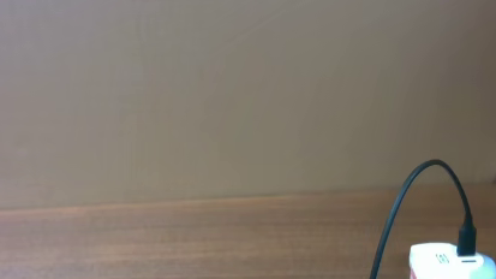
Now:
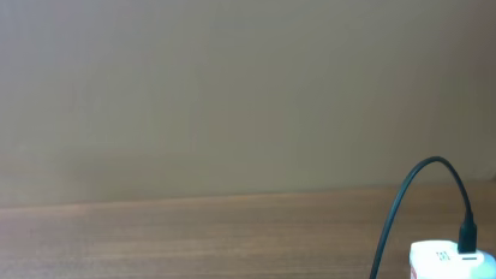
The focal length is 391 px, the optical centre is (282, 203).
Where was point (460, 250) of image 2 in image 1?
[459, 253]
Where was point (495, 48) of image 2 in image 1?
[494, 52]
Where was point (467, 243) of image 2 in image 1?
[467, 246]
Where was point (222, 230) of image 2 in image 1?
[222, 232]
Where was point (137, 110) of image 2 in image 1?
[137, 112]
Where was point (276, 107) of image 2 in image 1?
[276, 110]
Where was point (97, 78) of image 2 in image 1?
[98, 81]
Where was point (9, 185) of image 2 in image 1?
[9, 187]
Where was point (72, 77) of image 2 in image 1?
[73, 80]
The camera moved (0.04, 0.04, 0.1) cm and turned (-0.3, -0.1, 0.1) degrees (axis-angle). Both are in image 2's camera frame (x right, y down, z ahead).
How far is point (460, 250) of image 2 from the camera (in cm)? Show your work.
Match in image 1: (459, 253)
Lens distortion: small
Without the rotation = (459, 253) rotated by (0.3, 0.1, -0.1) degrees = (460, 251)
Disparity in y = 251 - 250 = 1 px, too small to triangulate
Depth ~ 33.8 cm
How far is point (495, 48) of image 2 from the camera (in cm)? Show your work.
Match in image 1: (494, 52)
Lens distortion: small
Without the rotation = (494, 52) rotated by (0.3, 0.1, -0.1) degrees = (495, 49)
Disparity in y = 49 - 48 = 1 px, too small to triangulate
Depth ~ 53.0 cm
